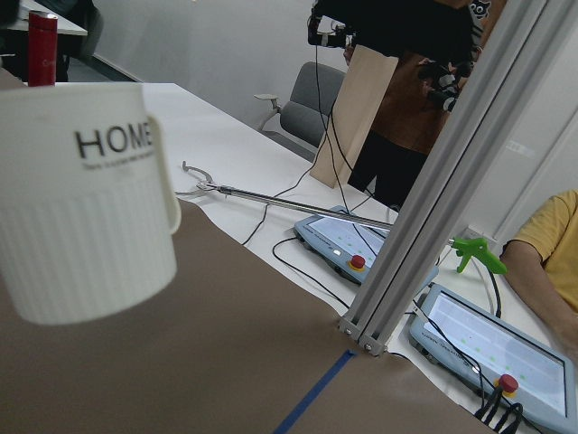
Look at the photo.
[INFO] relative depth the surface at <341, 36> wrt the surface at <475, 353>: 439mm
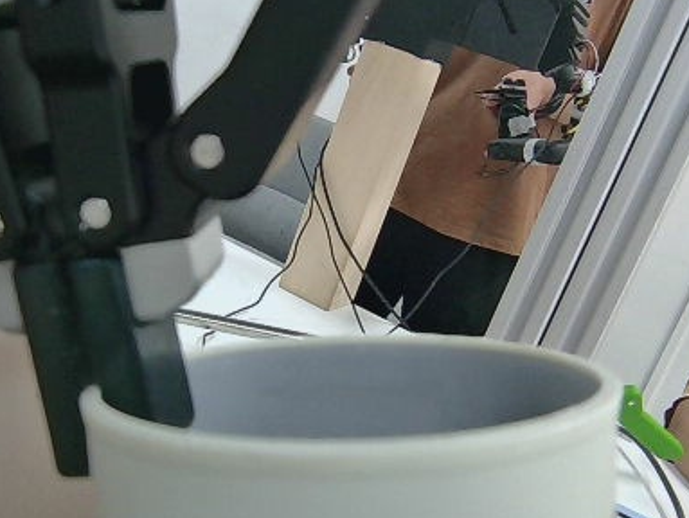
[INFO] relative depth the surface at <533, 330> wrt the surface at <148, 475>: 402mm
